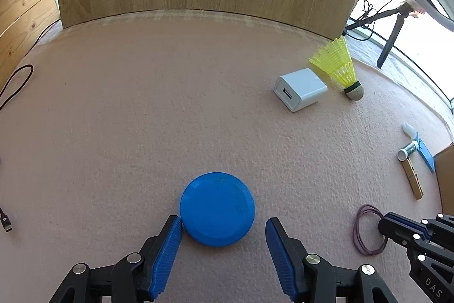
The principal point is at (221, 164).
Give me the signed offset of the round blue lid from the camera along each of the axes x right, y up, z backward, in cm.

(-0.5, -2.2, -12.3)

